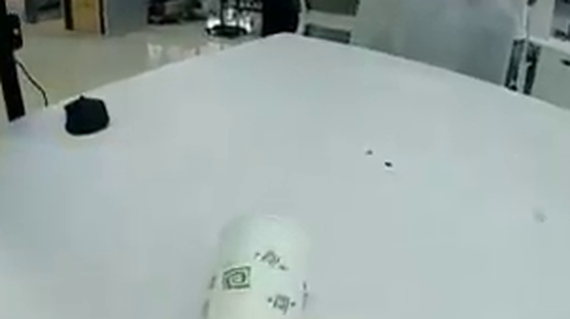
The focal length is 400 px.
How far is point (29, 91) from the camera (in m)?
2.825
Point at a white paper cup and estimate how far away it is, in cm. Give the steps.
Position in the image: (259, 282)
Edges: (211, 285), (303, 307)
Apparent size = sqrt((303 - 211)^2 + (307 - 285)^2) = 95 px
Physical size ≈ 5.5 cm
Depth = focal length * physical size / apparent size = 400 * 5.5 / 95 = 23.2 cm
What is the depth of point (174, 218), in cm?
36.6
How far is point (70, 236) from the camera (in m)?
0.335
